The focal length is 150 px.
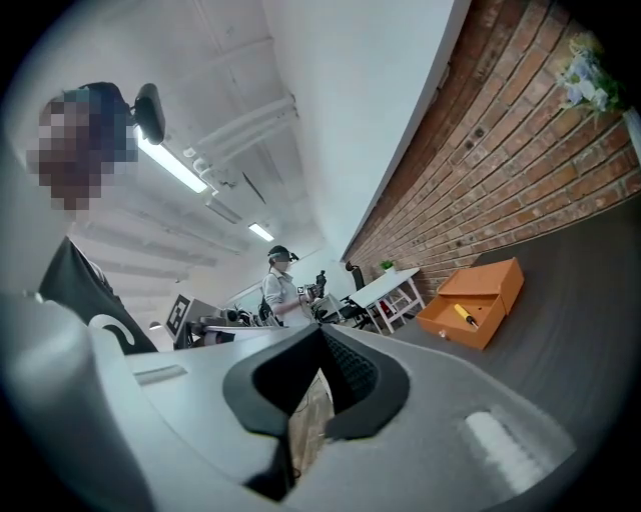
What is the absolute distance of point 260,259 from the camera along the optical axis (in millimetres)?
4579

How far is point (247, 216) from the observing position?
8.902 ft

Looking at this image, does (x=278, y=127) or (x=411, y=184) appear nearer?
(x=411, y=184)

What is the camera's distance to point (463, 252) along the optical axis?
2.204ft

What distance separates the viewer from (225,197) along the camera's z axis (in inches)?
77.15

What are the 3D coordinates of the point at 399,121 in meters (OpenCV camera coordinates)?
(0.337, -0.572, 0.496)

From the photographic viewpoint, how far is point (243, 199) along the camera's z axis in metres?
2.221

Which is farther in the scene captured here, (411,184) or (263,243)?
(263,243)

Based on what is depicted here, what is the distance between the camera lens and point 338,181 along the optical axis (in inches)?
59.65

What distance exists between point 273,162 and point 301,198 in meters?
1.347

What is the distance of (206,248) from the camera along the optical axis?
145.03 inches

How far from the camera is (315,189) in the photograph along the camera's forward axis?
8.422 feet

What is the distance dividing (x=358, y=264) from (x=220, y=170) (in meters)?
2.962

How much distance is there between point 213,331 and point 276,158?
267.9cm

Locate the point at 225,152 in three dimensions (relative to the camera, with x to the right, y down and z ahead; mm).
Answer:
(-1071, -1114, 1343)

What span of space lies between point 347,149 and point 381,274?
68.64 inches

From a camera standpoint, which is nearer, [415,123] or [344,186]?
[415,123]
